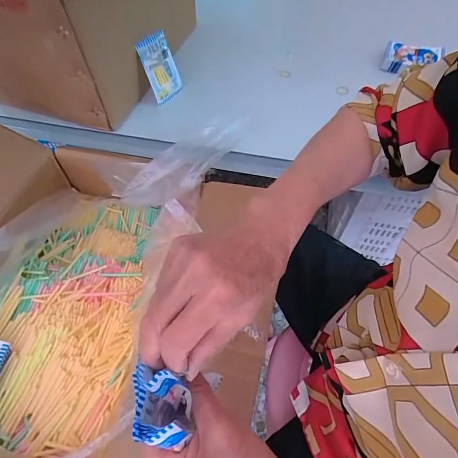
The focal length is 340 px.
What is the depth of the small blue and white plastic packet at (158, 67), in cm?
59.9
